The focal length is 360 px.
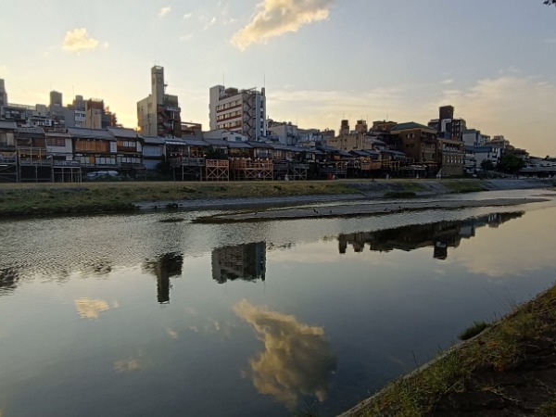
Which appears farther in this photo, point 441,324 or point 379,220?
point 379,220

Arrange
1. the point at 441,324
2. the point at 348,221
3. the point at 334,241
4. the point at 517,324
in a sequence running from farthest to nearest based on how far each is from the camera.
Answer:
1. the point at 348,221
2. the point at 334,241
3. the point at 441,324
4. the point at 517,324

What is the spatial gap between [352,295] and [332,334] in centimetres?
364

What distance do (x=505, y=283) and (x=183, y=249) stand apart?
16.4 m

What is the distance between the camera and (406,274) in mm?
16605

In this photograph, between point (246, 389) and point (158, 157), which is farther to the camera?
point (158, 157)

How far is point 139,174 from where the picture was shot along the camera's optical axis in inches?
2384

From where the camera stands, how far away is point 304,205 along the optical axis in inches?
1899

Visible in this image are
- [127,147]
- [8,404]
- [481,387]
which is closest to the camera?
[481,387]

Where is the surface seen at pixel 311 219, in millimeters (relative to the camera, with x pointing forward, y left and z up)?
(35146, -3269, -1041)

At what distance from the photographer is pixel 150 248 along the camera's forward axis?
2148cm

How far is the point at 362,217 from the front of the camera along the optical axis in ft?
121

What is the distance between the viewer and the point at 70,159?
55.2 m

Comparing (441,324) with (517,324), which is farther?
(441,324)

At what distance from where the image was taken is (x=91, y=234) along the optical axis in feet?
83.7

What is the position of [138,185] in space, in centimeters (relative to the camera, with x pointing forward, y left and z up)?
(4616, 1828, 297)

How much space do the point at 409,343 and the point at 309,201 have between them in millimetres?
43365

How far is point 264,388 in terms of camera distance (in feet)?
25.0

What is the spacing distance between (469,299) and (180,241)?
672 inches

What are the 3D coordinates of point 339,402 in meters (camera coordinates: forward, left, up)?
(7.03, -1.19, -3.79)

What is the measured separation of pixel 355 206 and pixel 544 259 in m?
27.0

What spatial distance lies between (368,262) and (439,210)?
94.1ft

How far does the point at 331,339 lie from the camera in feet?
32.4
